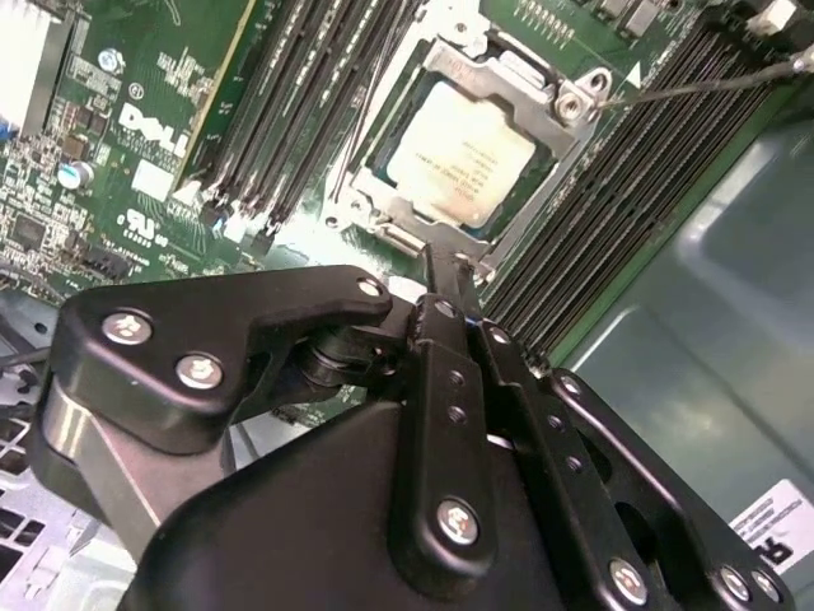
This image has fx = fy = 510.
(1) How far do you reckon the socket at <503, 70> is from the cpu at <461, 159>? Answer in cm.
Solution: Approximately 3.3cm.
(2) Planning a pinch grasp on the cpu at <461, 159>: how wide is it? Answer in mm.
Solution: roughly 45mm
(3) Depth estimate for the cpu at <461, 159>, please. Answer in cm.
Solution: Somewhere near 18.4cm.
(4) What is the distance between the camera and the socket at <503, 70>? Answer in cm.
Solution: Its depth is about 17.3cm.
